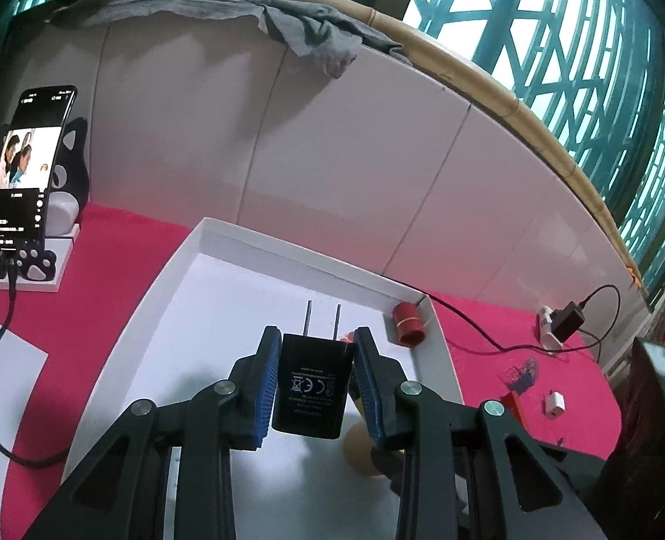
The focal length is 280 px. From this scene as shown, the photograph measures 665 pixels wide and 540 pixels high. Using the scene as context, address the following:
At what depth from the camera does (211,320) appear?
8.33 inches

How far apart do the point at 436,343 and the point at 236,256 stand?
215 millimetres

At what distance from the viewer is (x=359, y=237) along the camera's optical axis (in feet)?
1.082

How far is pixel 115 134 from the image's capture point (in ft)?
0.668

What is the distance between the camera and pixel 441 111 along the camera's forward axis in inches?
9.65

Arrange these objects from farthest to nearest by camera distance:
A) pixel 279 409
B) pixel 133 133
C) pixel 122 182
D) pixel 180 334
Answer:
1. pixel 122 182
2. pixel 133 133
3. pixel 180 334
4. pixel 279 409

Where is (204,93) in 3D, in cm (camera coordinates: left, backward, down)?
(11.7, -20.5, -16.5)

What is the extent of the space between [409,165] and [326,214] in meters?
0.106

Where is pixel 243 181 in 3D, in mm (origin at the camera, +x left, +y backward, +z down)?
(90, -268, -91)

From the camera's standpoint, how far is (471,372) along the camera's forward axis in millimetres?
292

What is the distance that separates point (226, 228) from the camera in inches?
9.76

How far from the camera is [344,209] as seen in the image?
30.5 centimetres

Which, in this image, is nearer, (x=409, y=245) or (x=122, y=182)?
(x=122, y=182)

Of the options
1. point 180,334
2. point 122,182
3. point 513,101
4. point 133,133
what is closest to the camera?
point 180,334

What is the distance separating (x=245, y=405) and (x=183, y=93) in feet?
0.878

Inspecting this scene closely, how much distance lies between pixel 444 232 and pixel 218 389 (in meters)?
0.332

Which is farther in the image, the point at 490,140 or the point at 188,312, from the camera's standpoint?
the point at 490,140

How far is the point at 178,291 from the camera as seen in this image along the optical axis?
21.6cm

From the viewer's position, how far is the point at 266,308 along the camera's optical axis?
24.7cm

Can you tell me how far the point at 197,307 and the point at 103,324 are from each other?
0.275 ft

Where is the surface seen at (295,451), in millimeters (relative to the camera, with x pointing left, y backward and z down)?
(23, -160, 122)

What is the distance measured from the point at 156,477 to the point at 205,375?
0.451 feet

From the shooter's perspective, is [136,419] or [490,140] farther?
[490,140]
